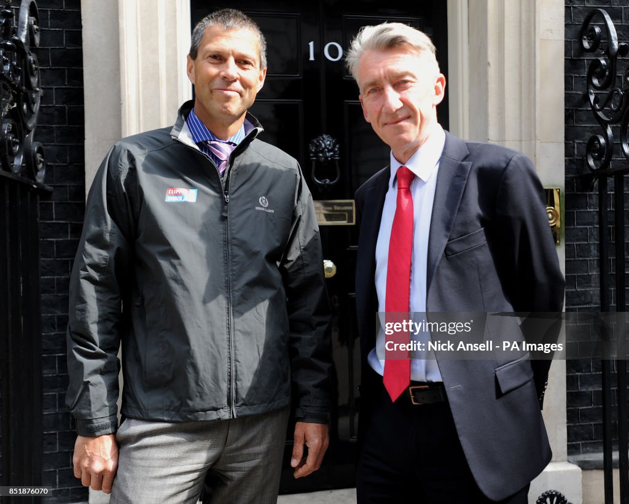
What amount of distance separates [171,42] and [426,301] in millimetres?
2200

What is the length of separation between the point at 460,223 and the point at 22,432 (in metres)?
2.23

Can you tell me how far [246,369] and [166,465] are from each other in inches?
16.5

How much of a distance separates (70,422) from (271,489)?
1.66 meters

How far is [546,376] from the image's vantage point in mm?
2148

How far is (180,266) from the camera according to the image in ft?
6.70

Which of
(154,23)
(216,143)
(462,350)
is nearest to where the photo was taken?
(462,350)

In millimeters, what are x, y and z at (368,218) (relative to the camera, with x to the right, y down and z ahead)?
(208, -129, 2270)

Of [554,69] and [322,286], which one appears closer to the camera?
[322,286]

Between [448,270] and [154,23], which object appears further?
[154,23]

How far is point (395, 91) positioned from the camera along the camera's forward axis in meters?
2.01

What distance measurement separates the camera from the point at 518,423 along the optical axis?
6.36ft

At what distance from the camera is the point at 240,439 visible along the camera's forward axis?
2.13 metres

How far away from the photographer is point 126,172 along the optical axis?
2.11 m

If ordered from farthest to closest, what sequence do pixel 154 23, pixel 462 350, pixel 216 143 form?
1. pixel 154 23
2. pixel 216 143
3. pixel 462 350

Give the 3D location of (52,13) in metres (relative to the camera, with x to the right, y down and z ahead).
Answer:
(-1.46, -1.33, 3.30)

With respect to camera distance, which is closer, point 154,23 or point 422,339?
point 422,339

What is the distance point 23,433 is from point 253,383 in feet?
4.57

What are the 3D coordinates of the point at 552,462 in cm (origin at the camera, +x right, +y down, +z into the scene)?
(145, 129, 363)

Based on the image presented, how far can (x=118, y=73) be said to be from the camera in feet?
10.7

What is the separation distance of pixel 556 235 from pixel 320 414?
2.11m

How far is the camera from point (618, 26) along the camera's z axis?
3.81 metres

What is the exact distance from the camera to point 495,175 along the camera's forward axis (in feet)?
6.36
